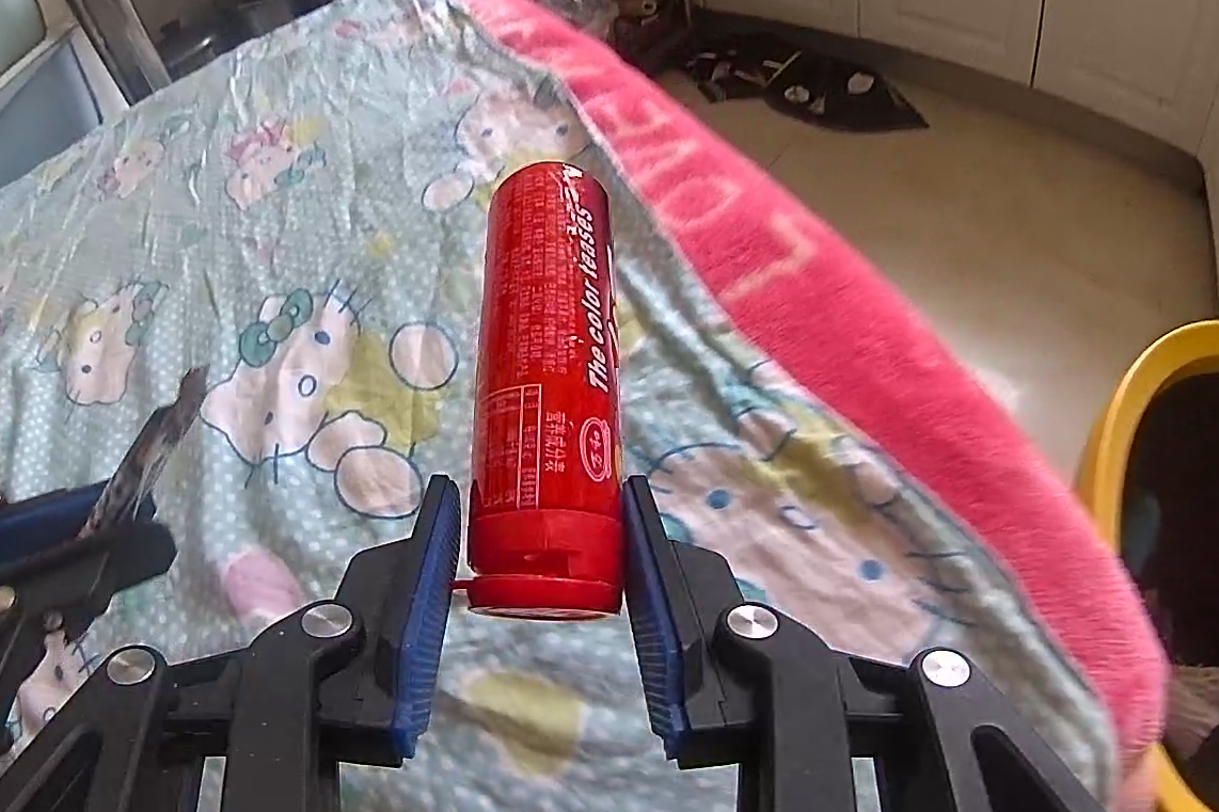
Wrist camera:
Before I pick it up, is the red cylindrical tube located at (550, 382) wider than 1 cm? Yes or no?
yes
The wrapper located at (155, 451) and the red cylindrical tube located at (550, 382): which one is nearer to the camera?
red cylindrical tube
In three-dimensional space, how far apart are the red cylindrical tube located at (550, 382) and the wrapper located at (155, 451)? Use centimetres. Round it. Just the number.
10
